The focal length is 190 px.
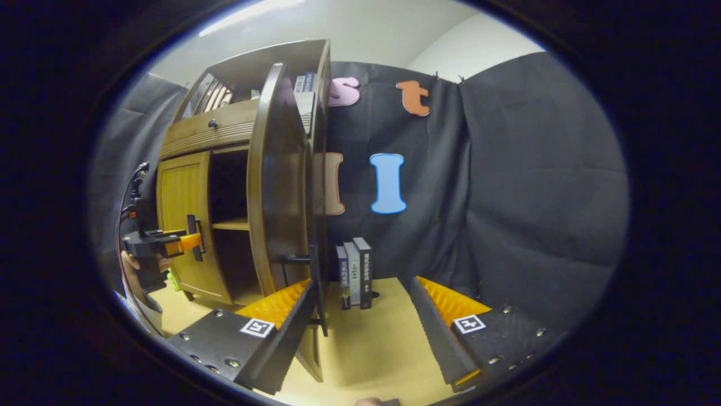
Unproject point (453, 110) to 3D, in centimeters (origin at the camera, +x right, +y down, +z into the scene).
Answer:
(54.2, -65.1, 81.6)

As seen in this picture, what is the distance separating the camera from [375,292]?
2.297ft

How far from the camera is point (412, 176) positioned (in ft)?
2.727

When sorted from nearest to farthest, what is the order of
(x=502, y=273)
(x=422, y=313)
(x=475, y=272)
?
(x=422, y=313)
(x=502, y=273)
(x=475, y=272)

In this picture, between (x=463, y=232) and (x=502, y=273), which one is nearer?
(x=502, y=273)

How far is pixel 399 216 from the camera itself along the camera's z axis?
2.748 feet

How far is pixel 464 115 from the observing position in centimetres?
81.6

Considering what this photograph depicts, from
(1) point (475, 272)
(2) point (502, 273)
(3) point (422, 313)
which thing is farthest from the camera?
(1) point (475, 272)

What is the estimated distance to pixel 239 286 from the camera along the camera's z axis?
0.490 metres

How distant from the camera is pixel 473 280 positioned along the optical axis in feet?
2.489

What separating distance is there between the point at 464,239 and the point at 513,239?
1.009 feet

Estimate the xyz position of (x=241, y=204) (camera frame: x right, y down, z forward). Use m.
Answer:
(-0.528, -0.016, 0.670)

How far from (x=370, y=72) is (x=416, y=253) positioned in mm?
1188

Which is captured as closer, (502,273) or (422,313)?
(422,313)

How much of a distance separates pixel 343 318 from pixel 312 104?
0.748 meters

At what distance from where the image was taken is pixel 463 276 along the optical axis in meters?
0.829

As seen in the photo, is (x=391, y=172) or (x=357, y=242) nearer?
(x=357, y=242)

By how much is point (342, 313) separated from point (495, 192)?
0.861 meters

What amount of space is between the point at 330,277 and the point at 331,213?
0.357 meters

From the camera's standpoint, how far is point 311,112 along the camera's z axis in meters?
0.373

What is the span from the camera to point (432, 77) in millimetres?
824

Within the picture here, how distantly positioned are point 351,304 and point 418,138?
905mm

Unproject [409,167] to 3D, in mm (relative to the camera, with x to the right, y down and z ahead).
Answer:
(231, -221, 827)
